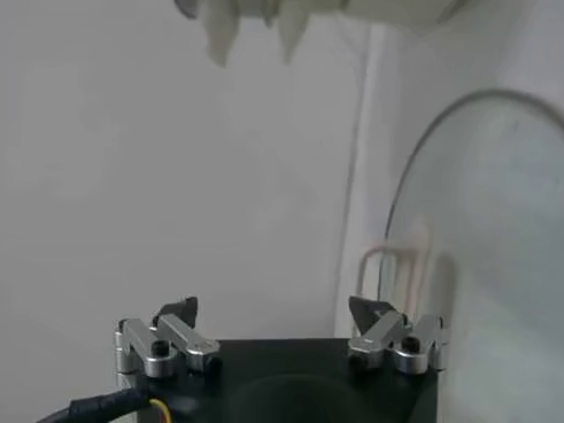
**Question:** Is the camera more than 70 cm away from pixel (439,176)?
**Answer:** Nope

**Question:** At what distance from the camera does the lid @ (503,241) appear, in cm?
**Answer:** 23.9 cm

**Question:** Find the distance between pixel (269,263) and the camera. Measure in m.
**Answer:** 0.673 m

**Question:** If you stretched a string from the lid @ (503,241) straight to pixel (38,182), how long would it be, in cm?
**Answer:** 68.6 cm

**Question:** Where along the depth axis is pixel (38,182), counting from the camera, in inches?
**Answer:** 24.8 in

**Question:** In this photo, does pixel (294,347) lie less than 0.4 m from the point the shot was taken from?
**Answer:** Yep

